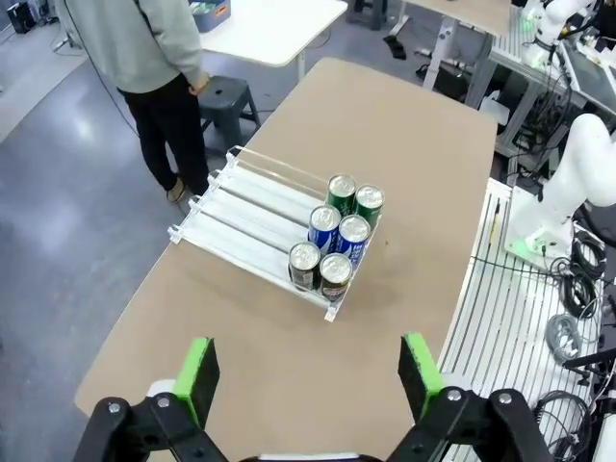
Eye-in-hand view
(1) How far away does the point at (294, 121) sit from the point where this was shot in metres?
Solution: Around 0.88 metres
(2) How far away does the point at (530, 155) sit from the point where this was shot in metres?
Solution: Around 1.80 metres
(3) How far away does the point at (121, 25) sit from the point where this was shot in metres?
Solution: Around 0.76 metres
(4) How far away does the point at (91, 213) sit from the point where this was shot in metres?
Solution: Around 1.77 metres
(5) How far away does the point at (204, 125) sit from the point where this was shot in metres?
Solution: Around 1.85 metres
(6) How far away does the point at (142, 228) sit from the point where this was shot in metres?
Solution: Around 1.73 metres
(7) Distance of the point at (386, 48) from the lens in metres?
Solution: Around 2.54 metres
